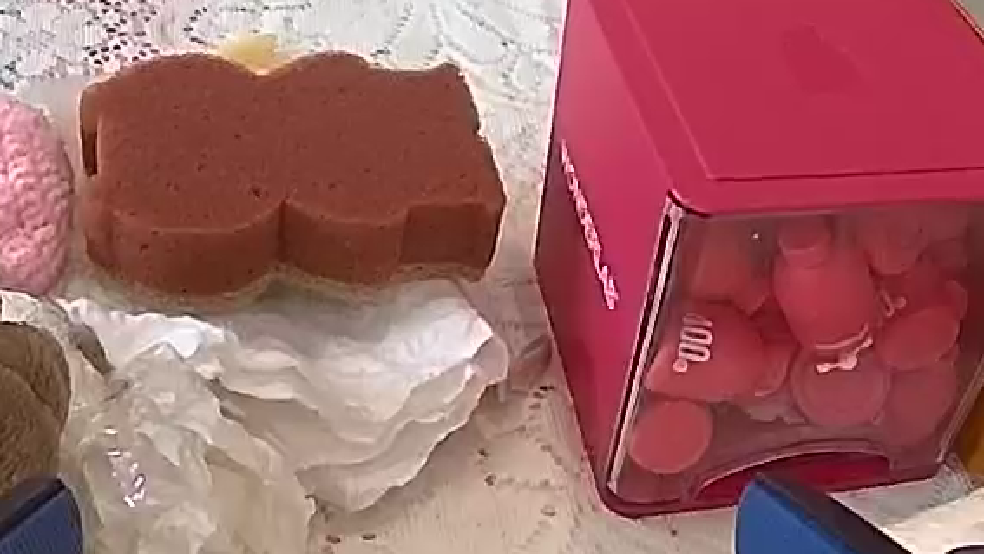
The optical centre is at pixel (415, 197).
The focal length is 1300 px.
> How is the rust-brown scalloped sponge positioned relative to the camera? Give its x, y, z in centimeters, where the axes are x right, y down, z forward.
[-3.2, -0.7, 34.6]
